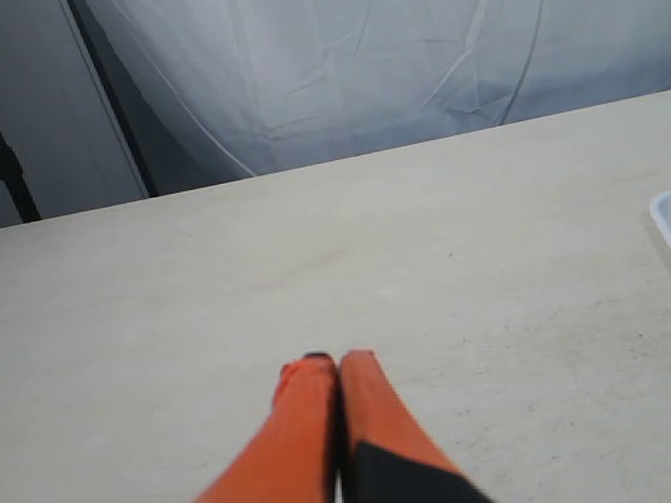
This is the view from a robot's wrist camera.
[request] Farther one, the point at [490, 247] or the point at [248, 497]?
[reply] point at [490, 247]
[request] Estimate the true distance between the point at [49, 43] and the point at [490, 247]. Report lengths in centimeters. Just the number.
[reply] 61.7
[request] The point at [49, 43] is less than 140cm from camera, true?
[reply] Yes
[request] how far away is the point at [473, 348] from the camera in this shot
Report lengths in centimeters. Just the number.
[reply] 40.6
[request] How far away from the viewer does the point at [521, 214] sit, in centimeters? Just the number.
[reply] 53.5
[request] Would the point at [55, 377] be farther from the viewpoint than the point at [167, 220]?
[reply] No
